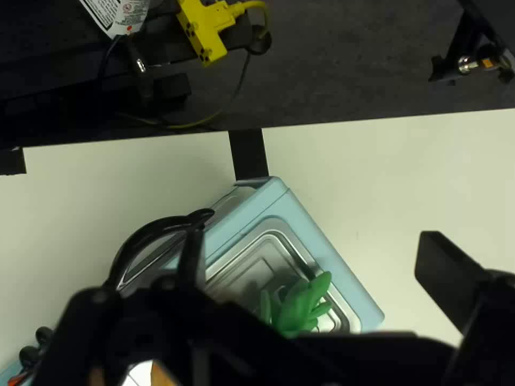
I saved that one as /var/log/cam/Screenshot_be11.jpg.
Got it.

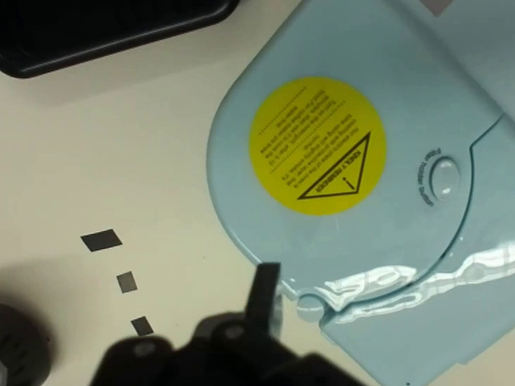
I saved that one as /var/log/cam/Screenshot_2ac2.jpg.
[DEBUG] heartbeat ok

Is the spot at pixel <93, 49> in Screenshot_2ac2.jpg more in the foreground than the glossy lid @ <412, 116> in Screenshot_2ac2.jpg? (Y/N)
N
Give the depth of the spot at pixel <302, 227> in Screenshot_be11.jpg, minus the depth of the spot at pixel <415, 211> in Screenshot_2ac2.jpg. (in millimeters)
140 mm
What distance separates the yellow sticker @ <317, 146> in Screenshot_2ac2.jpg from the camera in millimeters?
Roughly 238 mm
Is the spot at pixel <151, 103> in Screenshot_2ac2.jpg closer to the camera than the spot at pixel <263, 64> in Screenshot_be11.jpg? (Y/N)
Y
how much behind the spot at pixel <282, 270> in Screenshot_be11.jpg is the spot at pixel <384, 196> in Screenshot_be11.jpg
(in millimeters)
Roughly 251 mm
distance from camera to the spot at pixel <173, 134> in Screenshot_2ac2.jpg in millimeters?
Roughly 481 mm
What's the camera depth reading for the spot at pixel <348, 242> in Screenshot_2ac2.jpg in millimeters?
Roughly 244 mm
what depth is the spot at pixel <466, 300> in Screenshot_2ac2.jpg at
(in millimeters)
Roughly 236 mm
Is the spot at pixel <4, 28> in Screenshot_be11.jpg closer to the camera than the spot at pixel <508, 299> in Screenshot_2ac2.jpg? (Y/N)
N
